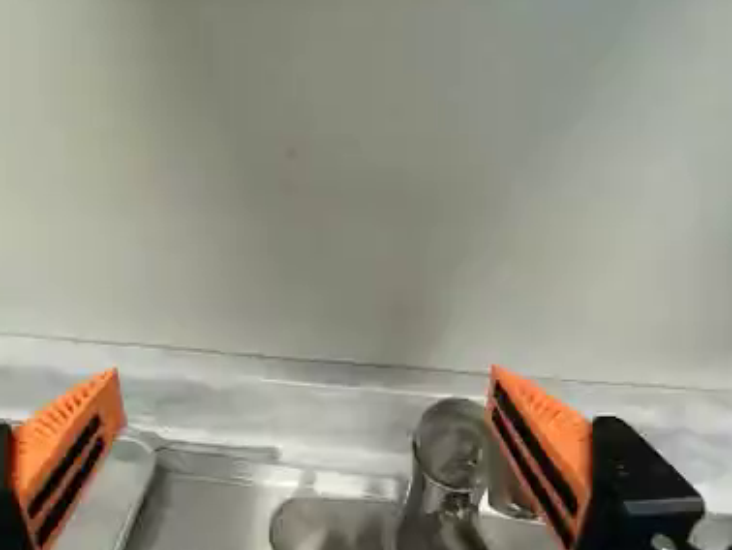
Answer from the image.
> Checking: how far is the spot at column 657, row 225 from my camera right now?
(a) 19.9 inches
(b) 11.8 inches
b
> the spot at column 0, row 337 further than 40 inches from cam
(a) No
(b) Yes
a
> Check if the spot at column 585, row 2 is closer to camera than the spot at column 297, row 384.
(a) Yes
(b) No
a
